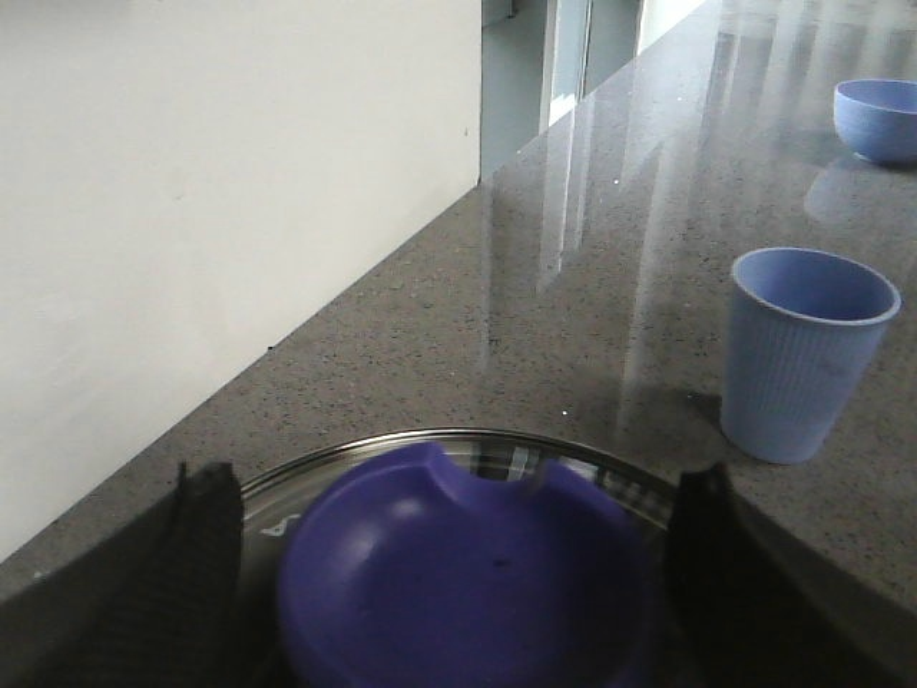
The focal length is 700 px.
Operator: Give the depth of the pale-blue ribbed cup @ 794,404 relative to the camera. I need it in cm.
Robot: Estimated at 38.9 centimeters.
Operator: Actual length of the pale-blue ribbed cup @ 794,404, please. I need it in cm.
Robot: Roughly 12.2 centimeters.
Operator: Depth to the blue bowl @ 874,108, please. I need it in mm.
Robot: 774 millimeters or so.
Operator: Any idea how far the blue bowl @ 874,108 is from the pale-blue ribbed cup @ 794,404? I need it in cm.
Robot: Looks like 54.3 centimeters.
